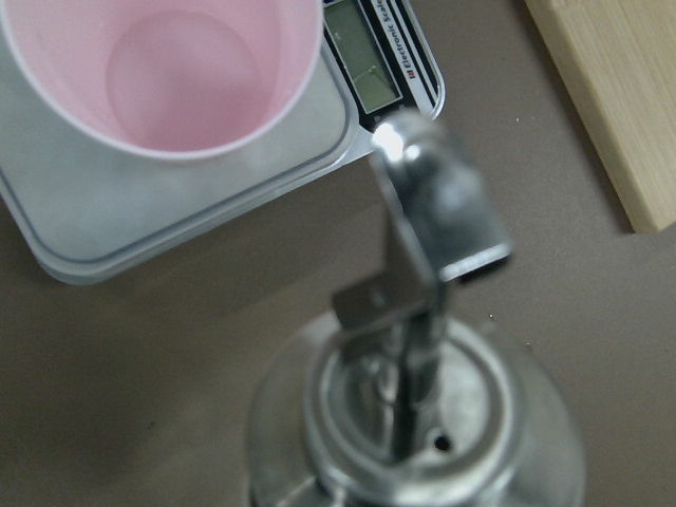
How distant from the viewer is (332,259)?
0.836 feet

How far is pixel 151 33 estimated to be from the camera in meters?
0.182

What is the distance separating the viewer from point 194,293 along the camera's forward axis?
0.789ft

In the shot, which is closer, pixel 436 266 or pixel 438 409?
pixel 436 266

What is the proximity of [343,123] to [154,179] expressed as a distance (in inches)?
3.31

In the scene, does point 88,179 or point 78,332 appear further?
point 78,332

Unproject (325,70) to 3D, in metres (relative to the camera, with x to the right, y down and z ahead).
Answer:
(-0.006, -0.080, 0.215)

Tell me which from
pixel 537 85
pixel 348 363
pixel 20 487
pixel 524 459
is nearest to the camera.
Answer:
pixel 348 363

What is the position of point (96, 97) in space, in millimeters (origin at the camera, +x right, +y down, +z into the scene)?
(-82, -52, 165)

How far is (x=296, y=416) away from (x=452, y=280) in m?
0.077

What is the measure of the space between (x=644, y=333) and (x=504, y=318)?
0.313 ft

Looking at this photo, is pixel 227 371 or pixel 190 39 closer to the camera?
pixel 190 39

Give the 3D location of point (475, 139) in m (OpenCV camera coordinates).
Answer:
(0.076, -0.062, 0.271)

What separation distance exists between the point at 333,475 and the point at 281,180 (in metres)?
0.120

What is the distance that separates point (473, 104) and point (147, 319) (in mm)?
206

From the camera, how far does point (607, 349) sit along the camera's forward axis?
29.1cm

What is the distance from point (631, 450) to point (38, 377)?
33.0 cm

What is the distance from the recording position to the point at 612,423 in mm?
292

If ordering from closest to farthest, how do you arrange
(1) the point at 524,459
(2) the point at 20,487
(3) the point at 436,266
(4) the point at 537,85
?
(3) the point at 436,266
(1) the point at 524,459
(2) the point at 20,487
(4) the point at 537,85

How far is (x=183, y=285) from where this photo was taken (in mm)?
239

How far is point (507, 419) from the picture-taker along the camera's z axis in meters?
0.163

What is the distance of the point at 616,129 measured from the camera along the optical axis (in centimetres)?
27.2

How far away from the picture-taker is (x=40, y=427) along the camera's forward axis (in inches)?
8.90
